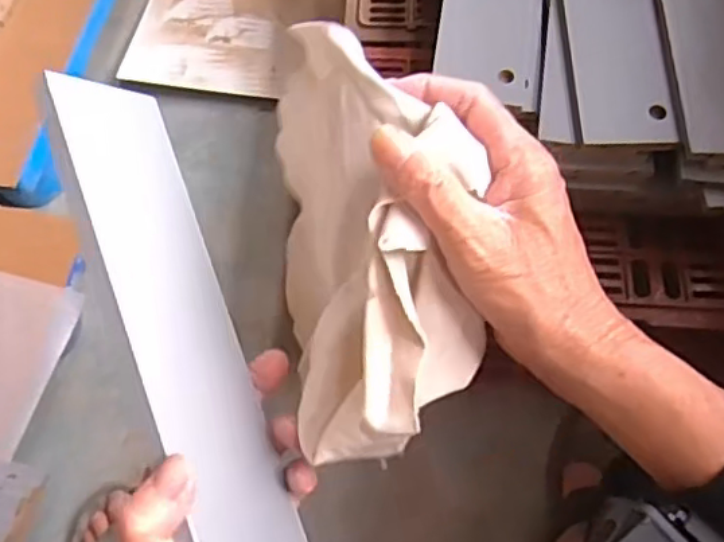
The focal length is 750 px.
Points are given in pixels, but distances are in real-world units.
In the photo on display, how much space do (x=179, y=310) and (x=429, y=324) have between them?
0.13m

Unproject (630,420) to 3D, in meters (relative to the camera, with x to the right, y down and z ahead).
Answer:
(0.117, 0.064, 0.331)

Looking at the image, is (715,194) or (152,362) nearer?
(152,362)

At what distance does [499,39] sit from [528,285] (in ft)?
1.30

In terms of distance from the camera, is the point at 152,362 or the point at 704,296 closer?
the point at 152,362

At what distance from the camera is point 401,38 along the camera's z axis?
2.592 ft

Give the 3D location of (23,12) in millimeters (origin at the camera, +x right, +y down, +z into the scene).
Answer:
(-438, -336, 950)

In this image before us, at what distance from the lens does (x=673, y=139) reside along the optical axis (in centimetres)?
60.0

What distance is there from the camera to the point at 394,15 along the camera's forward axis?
799 millimetres

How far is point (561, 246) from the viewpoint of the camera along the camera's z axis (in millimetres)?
328

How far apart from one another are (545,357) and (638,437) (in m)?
0.05

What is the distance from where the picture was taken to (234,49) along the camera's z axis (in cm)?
104.0

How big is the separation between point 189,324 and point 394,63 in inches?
18.81

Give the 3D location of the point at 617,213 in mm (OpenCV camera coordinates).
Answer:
(233, -54, 678)

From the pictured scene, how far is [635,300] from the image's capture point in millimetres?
671

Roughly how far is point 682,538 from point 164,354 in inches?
9.70

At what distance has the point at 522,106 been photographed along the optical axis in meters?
0.64

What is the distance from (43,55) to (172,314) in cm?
78.1

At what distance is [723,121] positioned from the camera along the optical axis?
0.59 m

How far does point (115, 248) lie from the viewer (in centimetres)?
35.7
